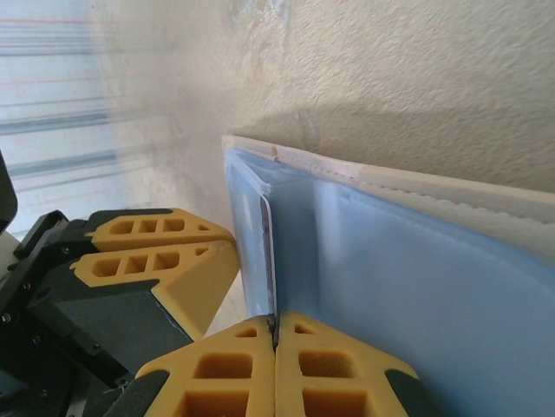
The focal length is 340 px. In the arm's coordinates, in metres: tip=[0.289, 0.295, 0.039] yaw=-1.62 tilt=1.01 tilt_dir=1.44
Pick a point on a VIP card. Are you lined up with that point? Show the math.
VIP card: at (270, 261)
Spot straight below the gripper: (334, 304)
Offset right in the picture ≈ -0.014 m
Offset up in the picture ≈ 0.013 m
Picture right, in the arm's axes = (cos(yaw), sin(yaw)) = (cos(-1.62), sin(-1.62)) = (-0.049, -0.999)
Picture up, in the arm's axes = (-sin(yaw), cos(yaw)) = (0.999, -0.049)
Move = offset right × picture right + offset up × picture up = -0.014 × (-0.049, -0.999) + 0.013 × (0.999, -0.049) = (0.014, 0.013) m
New position = tip + move = (0.289, 0.295) + (0.014, 0.013) = (0.303, 0.308) m
Distance to move = √(0.014² + 0.013²) = 0.019 m
Lined up (within 0.02 m)? 0.019 < 0.02, so yes
